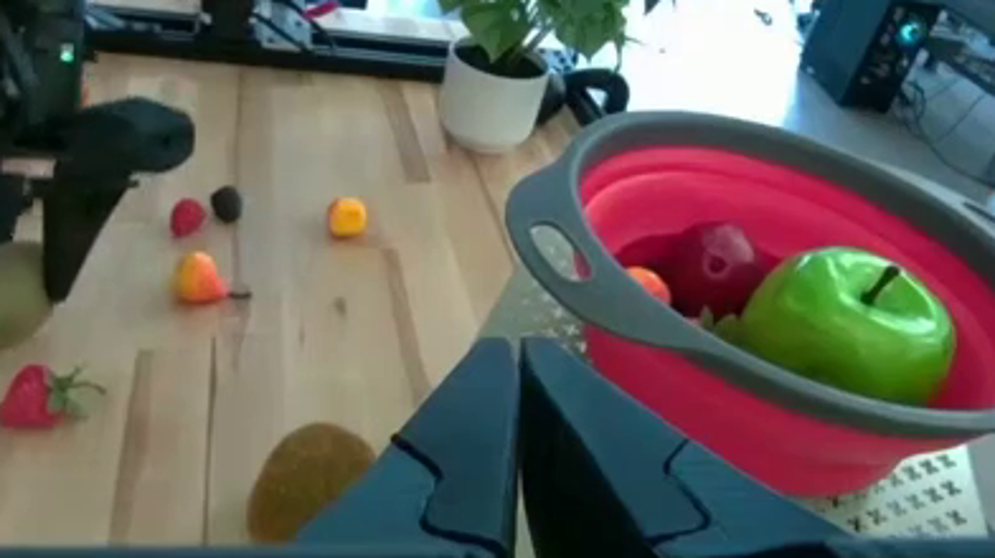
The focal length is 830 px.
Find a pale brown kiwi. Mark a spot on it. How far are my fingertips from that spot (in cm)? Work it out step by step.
Where the fingertips would meet: at (535, 382), depth ~ 10.9 cm
Pale brown kiwi: at (321, 457), depth ~ 40.2 cm
Ahead = object depth - fingertip depth = 40.2 - 10.9 = 29.3 cm
Right of the fingertips ~ -7.6 cm
Down from the fingertips ~ 8.7 cm
Straight-line distance = sqrt(ahead**2 + right**2 + down**2) = sqrt(29.3**2 + (-7.6)**2 + 8.7**2) = 31.5 cm
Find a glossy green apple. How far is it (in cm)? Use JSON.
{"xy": [846, 320], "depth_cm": 29.2}
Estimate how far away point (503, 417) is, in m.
0.081
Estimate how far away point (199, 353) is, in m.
0.500
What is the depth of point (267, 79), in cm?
81.4
